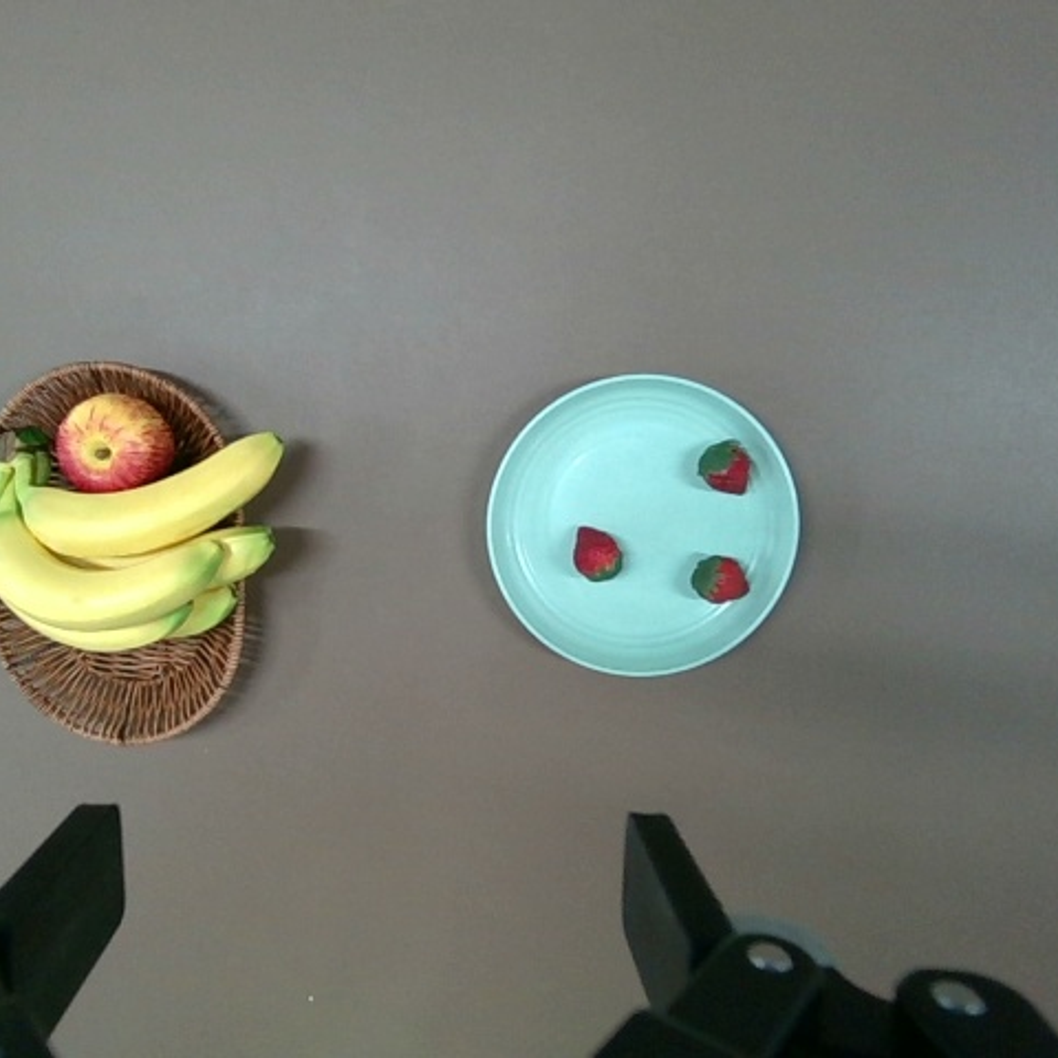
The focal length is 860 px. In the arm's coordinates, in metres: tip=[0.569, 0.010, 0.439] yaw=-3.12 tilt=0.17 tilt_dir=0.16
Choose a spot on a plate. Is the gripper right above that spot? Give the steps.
Plate: at (605, 461)
Spot straight below the gripper: (517, 558)
Offset right in the image ≈ 0.059 m
Offset up in the image ≈ 0.065 m
Image right, in the arm's axes = (cos(yaw), sin(yaw)) = (cos(-3.12), sin(-3.12)) = (-1.000, -0.022)
Image up, in the arm's axes = (-sin(yaw), cos(yaw)) = (0.022, -1.000)
Move = offset right × image right + offset up × image up = 0.059 × (-1.000, -0.022) + 0.065 × (0.022, -1.000) = (-0.058, -0.066) m
New position = tip + move = (0.569, 0.010) + (-0.058, -0.066) = (0.511, -0.056) m
Distance to move = √((-0.058)² + (-0.066)²) = 0.088 m
Lined up (within 0.02 m)? 0.088 ≥ 0.02, so no
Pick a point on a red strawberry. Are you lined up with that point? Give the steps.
Red strawberry: at (594, 552)
Spot straight below the gripper: (517, 558)
Offset right in the image ≈ 0.051 m
Offset up in the image ≈ 0.007 m
Image right, in the arm's axes = (cos(yaw), sin(yaw)) = (cos(-3.12), sin(-3.12)) = (-1.000, -0.022)
Image up, in the arm's axes = (-sin(yaw), cos(yaw)) = (0.022, -1.000)
Move = offset right × image right + offset up × image up = 0.051 × (-1.000, -0.022) + 0.007 × (0.022, -1.000) = (-0.051, -0.008) m
New position = tip + move = (0.569, 0.010) + (-0.051, -0.008) = (0.518, 0.002) m
Distance to move = √((-0.051)² + (-0.008)²) = 0.052 m
Lined up (within 0.02 m)? 0.052 ≥ 0.02, so no
